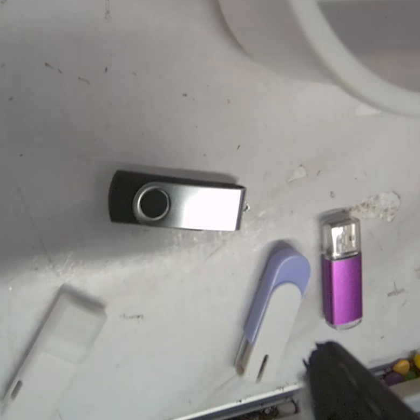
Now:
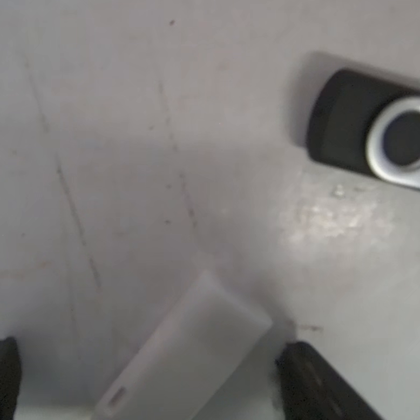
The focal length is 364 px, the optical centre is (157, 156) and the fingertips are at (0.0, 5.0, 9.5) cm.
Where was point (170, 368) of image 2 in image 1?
[49, 361]
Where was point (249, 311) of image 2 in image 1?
[95, 314]
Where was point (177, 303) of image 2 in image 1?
[48, 318]
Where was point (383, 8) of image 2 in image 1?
[136, 135]
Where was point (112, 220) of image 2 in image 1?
[0, 274]
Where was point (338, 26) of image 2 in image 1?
[115, 145]
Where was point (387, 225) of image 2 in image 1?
[166, 248]
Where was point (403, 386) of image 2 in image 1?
[198, 341]
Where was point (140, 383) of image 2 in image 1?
[30, 375]
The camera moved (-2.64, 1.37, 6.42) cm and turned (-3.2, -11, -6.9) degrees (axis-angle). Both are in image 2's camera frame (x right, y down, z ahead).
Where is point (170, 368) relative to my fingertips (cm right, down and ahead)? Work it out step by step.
Match in image 1: (49, 361)
Lens distortion: small
With the camera's turn undone = (49, 361) rotated by (3.2, 11, 6.9) degrees = (103, 318)
Disparity in x = 103 - 170 = -67 px
Pixels from centre = 103 - 157 = -54 px
Depth = (focal length * move right - pixels from centre * move ahead) / disparity = (364 * (-2.64) - (-54) * 6.42) / (-67) = (-960.96 - (-346.68)) / (-67) = -614.28 / (-67) = 9.2 cm
Right of the camera: about 0.3 cm
Down from the camera: about 5.0 cm
From the fingertips = (right, down, depth) - fingertips = (0.3, 5.0, 9.2) - (0.0, 5.0, 9.5) = (0.3, 0.0, -0.3) cm
Would the fingertips close on that exact spot? yes
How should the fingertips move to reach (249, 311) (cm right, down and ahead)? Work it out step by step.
Match in image 1: (95, 314)
Lens distortion: small
With the camera's turn undone = (95, 314) rotated by (3.2, 11, 6.9) degrees = (149, 284)
Disparity in x = 149 - 249 = -100 px
Pixels from centre = 149 - 157 = -8 px
Depth = (focal length * move right - pixels from centre * move ahead) / disparity = (364 * (-2.64) - (-8) * 6.42) / (-100) = (-960.96 - (-51.36)) / (-100) = -909.6 / (-100) = 9.1 cm
Right of the camera: about 2.3 cm
Down from the camera: about 3.6 cm
From the fingertips = (right, down, depth) - fingertips = (2.3, 3.6, 9.1) - (0.0, 5.0, 9.5) = (2.3, -1.4, -0.4) cm
Would the fingertips close on that exact spot? maybe
